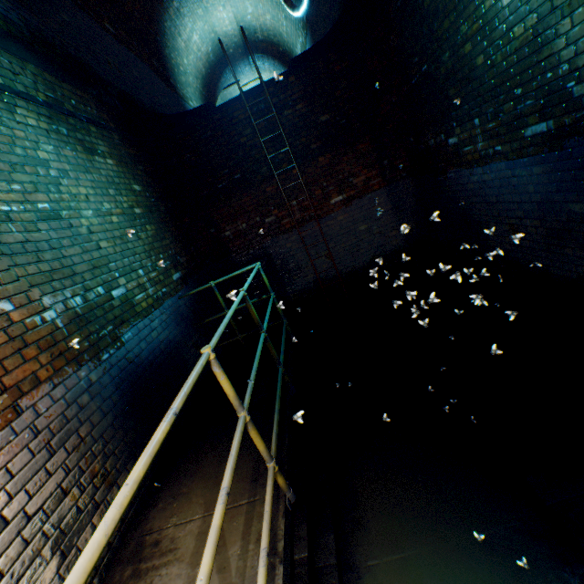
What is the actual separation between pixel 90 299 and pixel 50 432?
1.27 m

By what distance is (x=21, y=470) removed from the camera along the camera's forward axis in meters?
1.85

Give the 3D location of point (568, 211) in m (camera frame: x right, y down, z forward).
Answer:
(2.61, -0.76, 2.76)

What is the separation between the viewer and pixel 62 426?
2193 mm

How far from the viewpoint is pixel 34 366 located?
214cm

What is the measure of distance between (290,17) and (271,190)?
8205 millimetres

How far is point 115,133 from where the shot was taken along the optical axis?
467 cm

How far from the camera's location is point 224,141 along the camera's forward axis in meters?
5.79

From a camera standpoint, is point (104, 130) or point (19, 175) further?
point (104, 130)

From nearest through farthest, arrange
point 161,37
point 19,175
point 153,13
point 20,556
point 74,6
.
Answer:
point 20,556 < point 19,175 < point 74,6 < point 153,13 < point 161,37

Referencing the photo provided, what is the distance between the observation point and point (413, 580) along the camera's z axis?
7.10ft

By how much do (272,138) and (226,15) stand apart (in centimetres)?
880

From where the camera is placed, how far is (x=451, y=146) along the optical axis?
416 cm

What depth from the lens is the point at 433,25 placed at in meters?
3.53

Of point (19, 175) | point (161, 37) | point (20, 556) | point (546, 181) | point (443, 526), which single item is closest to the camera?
point (20, 556)

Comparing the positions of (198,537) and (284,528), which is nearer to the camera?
(284,528)

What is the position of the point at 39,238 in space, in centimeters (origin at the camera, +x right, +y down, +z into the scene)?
(-228, -48, 264)

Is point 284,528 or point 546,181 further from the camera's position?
point 546,181

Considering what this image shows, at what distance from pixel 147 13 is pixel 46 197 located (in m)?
8.54

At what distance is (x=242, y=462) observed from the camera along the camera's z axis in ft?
8.40

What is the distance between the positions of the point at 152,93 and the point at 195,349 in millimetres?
6700

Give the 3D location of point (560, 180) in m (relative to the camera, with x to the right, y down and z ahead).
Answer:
(2.49, -1.04, 2.71)

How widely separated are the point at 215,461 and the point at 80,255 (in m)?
2.47
